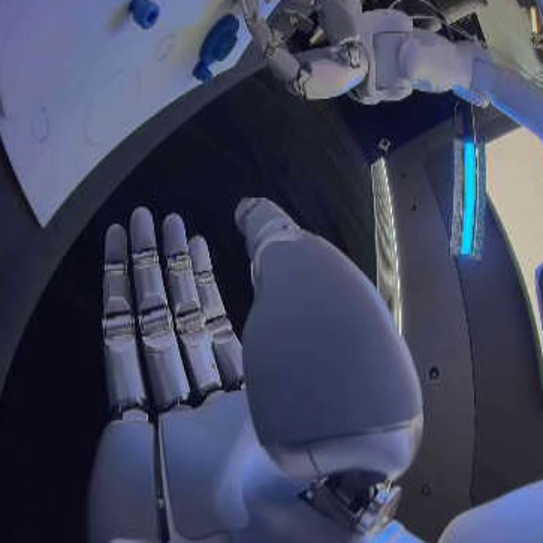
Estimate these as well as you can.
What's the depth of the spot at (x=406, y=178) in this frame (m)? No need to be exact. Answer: Maybe 2.22 metres.
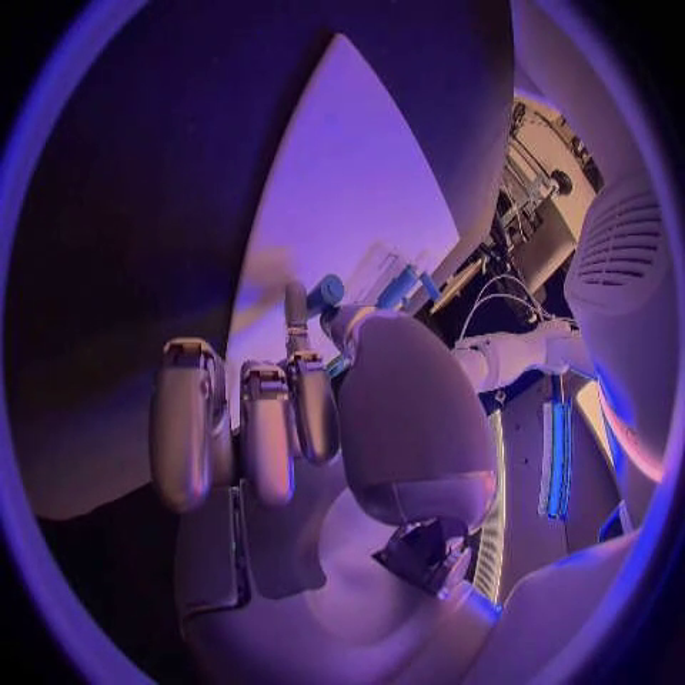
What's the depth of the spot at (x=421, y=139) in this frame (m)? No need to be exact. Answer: Maybe 0.09 metres.
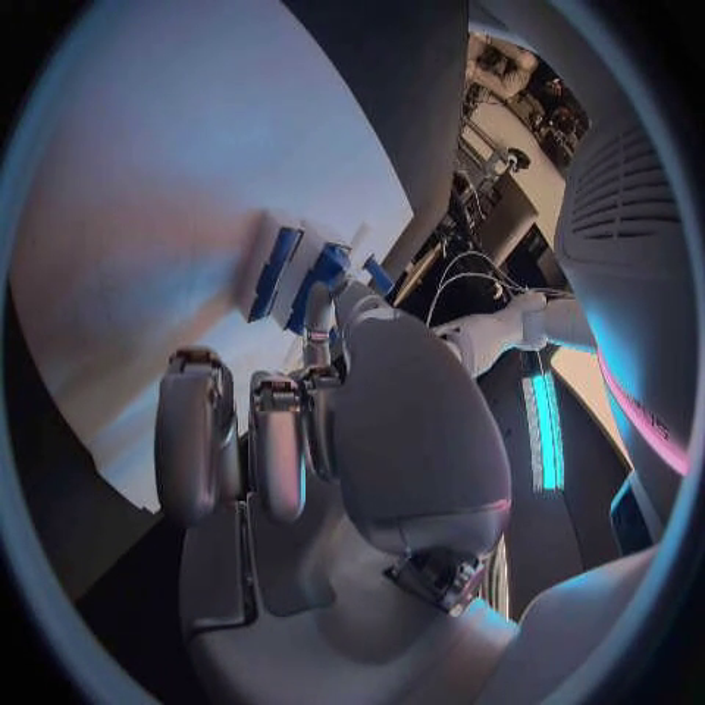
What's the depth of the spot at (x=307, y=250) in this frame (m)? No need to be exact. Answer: Maybe 0.11 metres.
